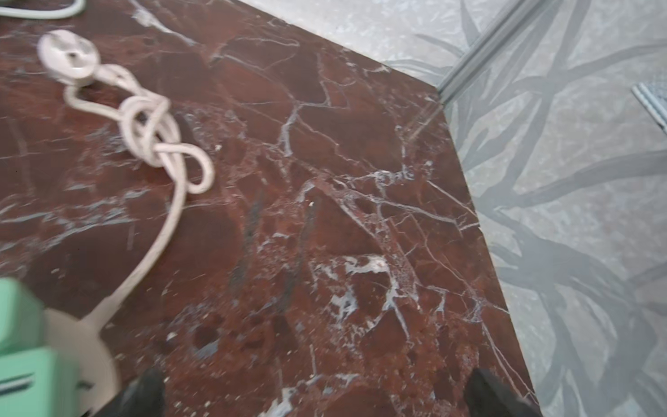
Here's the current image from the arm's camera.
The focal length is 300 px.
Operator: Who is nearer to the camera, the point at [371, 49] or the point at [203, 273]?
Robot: the point at [203, 273]
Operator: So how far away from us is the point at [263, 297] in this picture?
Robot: ~23.7cm
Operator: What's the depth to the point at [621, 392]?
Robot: ~31.4cm
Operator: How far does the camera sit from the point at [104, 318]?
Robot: ~17.4cm
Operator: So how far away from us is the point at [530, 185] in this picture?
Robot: ~42.8cm
